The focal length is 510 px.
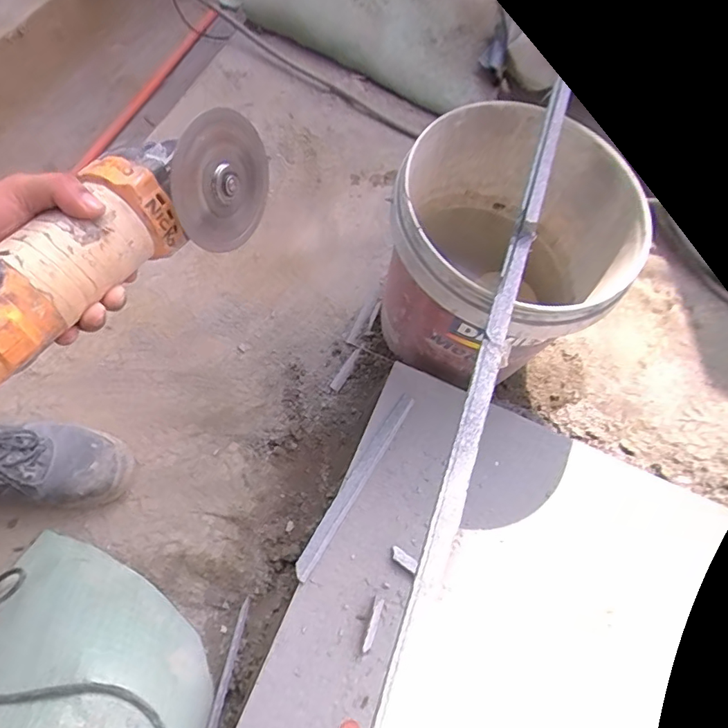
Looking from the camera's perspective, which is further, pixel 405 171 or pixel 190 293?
pixel 190 293

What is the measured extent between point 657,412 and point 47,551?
0.912m

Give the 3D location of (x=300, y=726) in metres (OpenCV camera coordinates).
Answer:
(-0.066, 0.381, 0.535)

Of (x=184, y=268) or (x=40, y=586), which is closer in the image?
(x=40, y=586)

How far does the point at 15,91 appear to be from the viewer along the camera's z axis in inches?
37.09

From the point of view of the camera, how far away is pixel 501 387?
0.821 metres

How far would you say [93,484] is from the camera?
0.649 meters

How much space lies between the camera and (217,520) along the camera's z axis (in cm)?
70.2

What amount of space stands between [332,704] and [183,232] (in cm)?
50.1

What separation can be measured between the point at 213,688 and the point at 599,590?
472 mm

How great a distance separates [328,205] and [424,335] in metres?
0.374

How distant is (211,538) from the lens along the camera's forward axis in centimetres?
69.2

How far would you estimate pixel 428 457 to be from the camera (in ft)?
2.176

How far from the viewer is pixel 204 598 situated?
660 millimetres

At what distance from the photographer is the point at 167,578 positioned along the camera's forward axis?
2.168ft

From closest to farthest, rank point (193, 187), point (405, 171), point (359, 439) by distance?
point (193, 187)
point (405, 171)
point (359, 439)

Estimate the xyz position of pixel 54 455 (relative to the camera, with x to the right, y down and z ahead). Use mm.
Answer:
(-392, 115, 646)

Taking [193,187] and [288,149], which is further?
[288,149]

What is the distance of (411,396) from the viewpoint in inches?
27.12

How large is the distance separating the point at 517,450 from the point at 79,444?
0.571m

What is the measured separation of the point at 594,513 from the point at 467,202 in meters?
0.466

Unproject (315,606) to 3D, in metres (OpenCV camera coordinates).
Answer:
(-0.055, 0.275, 0.579)

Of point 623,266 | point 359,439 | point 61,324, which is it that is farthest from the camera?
point 359,439
